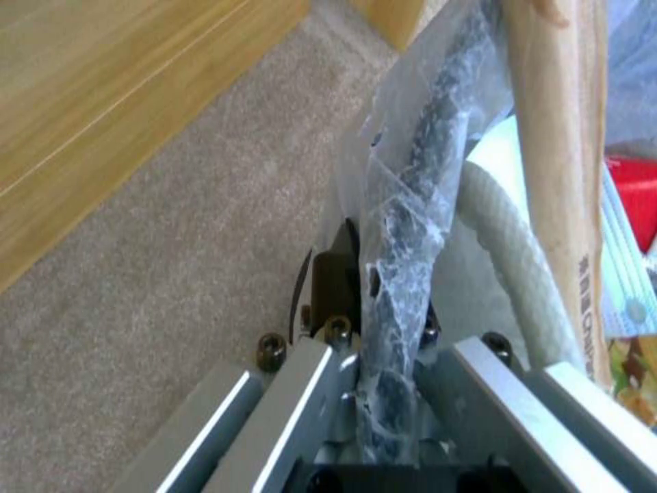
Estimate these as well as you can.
| pixel (136, 55) depth from viewpoint | 37 centimeters |
| pixel (50, 25) ↔ pixel (209, 162) distance | 19 centimeters |
| camera depth of pixel (209, 162) | 44 centimeters |
| pixel (93, 221) distance from viewpoint | 38 centimeters |
| depth at pixel (50, 25) | 35 centimeters |
